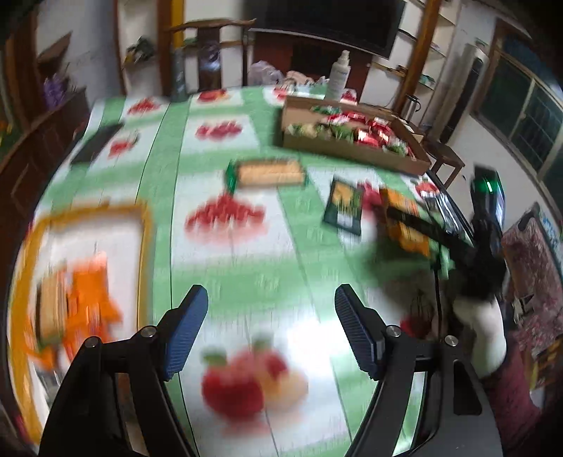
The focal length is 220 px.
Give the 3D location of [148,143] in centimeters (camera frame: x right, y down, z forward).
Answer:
(-22.7, -16.2, 33.4)

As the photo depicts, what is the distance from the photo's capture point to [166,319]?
0.265 ft

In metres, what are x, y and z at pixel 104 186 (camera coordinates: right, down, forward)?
(-0.260, -0.069, 0.262)

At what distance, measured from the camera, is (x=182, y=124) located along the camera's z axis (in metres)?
0.38

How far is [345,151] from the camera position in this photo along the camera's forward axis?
0.34m

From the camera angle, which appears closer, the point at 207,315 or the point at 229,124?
the point at 207,315

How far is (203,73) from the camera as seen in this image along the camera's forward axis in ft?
2.72

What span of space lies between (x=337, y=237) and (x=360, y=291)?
0.07 m

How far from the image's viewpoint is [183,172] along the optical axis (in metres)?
0.29

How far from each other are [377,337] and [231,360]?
0.14 metres

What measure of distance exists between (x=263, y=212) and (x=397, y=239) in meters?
0.17

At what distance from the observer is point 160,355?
0.208 ft

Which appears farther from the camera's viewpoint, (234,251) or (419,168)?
(419,168)

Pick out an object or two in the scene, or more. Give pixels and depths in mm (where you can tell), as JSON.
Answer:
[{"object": "orange packet", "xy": [412, 237], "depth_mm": 221}, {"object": "yellow-rimmed tray", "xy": [141, 225]}]

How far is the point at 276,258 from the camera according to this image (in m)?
0.23

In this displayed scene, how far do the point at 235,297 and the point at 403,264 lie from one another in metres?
0.21

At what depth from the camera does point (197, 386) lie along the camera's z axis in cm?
14.2

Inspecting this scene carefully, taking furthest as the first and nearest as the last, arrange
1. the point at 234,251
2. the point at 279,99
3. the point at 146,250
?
the point at 279,99 → the point at 234,251 → the point at 146,250
